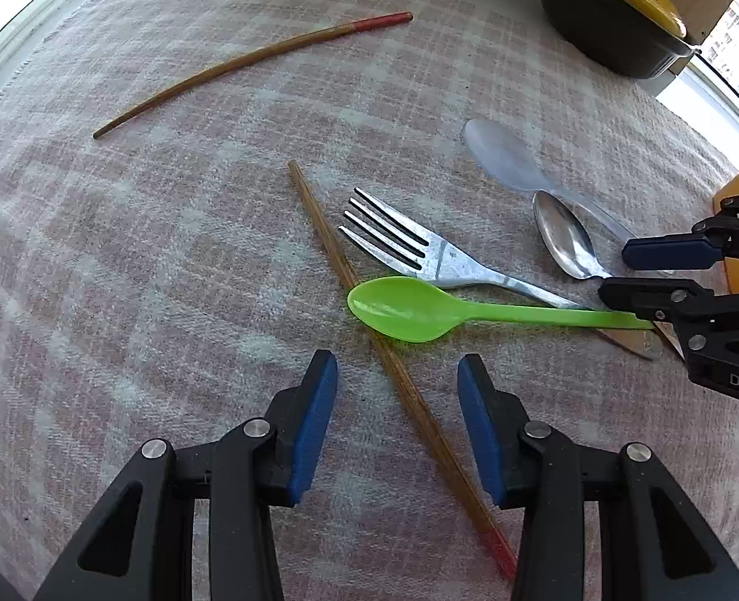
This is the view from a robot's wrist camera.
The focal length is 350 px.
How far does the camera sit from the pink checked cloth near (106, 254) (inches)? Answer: Approximately 5.0 inches
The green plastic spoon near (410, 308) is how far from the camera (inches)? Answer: Approximately 5.0 inches
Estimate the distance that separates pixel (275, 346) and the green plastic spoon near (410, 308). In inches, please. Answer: Approximately 2.0 inches
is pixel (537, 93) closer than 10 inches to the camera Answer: Yes
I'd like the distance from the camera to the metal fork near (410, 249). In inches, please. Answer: Approximately 5.6 inches
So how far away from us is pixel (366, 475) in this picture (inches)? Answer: Approximately 4.7 inches
